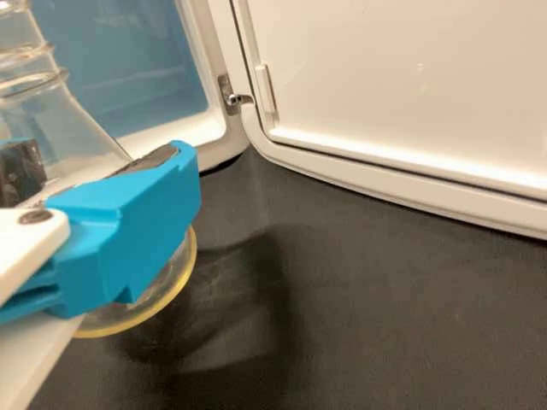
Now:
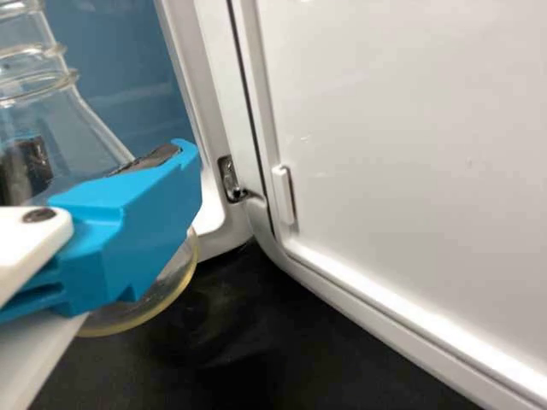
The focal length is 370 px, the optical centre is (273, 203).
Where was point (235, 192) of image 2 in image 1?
[232, 99]
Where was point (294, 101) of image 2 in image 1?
[264, 9]
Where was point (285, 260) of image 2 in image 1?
[272, 148]
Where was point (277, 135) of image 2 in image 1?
[256, 41]
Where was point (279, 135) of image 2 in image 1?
[258, 40]
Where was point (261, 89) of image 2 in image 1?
[242, 6]
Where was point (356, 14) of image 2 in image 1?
out of view
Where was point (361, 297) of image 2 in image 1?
[323, 151]
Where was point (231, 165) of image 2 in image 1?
[227, 79]
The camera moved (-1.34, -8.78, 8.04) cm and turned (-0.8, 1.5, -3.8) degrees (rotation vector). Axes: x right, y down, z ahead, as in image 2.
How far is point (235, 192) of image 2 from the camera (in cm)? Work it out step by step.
In image 1: (232, 99)
Lens distortion: small
Without the rotation = (232, 99) rotated by (0.8, -1.5, 3.8) degrees = (229, 90)
Parallax in y = 90 - 192 = -102 px
Pixels from centre = 90 - 203 = -113 px
Depth = (focal length × move down - pixels from centre × move ahead) / parallax = (370 × (-8.78) - (-113) × 8.04) / (-102) = (-3248.6 - (-908.52)) / (-102) = -2340.08 / (-102) = 22.9 cm
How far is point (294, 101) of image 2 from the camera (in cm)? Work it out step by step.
In image 1: (264, 9)
Lens distortion: small
Without the rotation = (264, 9) rotated by (0.8, -1.5, 3.8) degrees = (267, 2)
Parallax in y = 2 - 101 = -99 px
Pixels from centre = 2 - 203 = -201 px
Depth = (focal length × move down - pixels from centre × move ahead) / parallax = (370 × (-8.78) - (-201) × 8.04) / (-99) = (-3248.6 - (-1616.04)) / (-99) = -1632.56 / (-99) = 16.5 cm
